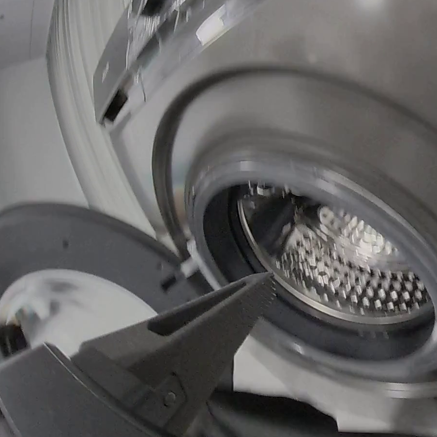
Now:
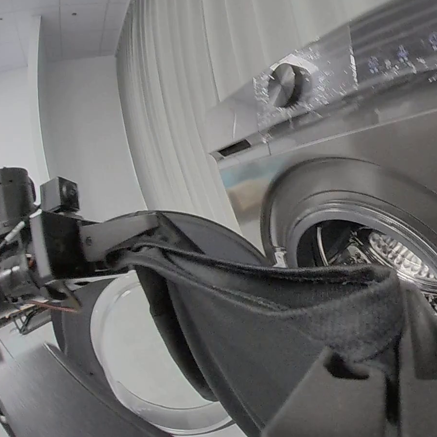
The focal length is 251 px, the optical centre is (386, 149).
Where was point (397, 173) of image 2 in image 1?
[315, 77]
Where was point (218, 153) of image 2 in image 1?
[106, 120]
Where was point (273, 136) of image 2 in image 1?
[145, 69]
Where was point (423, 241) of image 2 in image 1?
[376, 200]
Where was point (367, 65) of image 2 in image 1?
out of view
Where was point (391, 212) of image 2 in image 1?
[317, 155]
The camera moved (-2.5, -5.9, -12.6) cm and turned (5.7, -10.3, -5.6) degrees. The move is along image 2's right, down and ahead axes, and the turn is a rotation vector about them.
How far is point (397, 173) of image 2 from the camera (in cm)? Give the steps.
Same point in image 1: (315, 77)
Lens distortion: small
Corrected for the turn = (315, 77) rotated by (-5.7, 10.3, 5.6) degrees = (369, 101)
Parallax in y = 101 − 173 = -72 px
Pixels from centre = 101 − 149 = -48 px
Depth = (focal length × move down − pixels from centre × move ahead) ÷ parallax = (251 × (-5.9) − (-48) × (-12.6)) ÷ (-72) = (-1480.9 − 604.8) ÷ (-72) = -2085.7 ÷ (-72) = 29.0 cm
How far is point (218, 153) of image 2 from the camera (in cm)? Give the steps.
Same point in image 1: (106, 120)
Lens distortion: too large to triangulate
Depth ≈ 45.4 cm
